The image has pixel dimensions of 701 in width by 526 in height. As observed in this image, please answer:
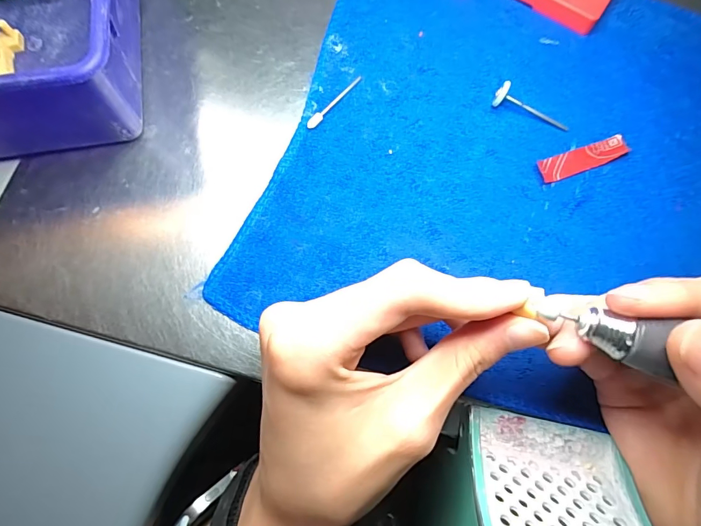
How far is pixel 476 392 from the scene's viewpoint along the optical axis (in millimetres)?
206

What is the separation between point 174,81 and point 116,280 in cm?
12.7

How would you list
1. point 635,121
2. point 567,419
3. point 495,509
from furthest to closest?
point 635,121
point 567,419
point 495,509

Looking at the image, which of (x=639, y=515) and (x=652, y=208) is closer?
(x=639, y=515)

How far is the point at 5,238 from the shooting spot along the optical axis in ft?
0.740

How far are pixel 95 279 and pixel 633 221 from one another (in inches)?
11.84

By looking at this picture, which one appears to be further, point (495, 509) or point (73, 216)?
point (73, 216)

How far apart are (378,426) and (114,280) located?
0.541 feet

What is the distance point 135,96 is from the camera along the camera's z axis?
230 millimetres

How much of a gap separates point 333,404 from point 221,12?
257 mm

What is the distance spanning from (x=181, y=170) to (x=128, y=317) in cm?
8.7

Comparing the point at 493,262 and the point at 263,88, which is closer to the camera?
the point at 493,262

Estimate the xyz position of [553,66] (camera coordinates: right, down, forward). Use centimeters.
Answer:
(12.7, -12.3, 25.4)

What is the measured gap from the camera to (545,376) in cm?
20.8

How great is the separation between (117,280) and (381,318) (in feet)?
0.534

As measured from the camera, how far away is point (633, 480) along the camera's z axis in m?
0.181

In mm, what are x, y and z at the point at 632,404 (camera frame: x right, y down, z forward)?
(130, 65, 187)

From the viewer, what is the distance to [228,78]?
25.0 centimetres

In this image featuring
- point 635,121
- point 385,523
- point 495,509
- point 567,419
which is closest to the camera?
point 495,509

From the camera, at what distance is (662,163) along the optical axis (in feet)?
0.777

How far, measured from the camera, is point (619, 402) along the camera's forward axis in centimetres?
18.9

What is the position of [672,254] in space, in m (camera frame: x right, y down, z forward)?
(0.178, -0.005, 0.224)

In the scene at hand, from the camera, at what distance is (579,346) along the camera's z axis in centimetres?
14.8
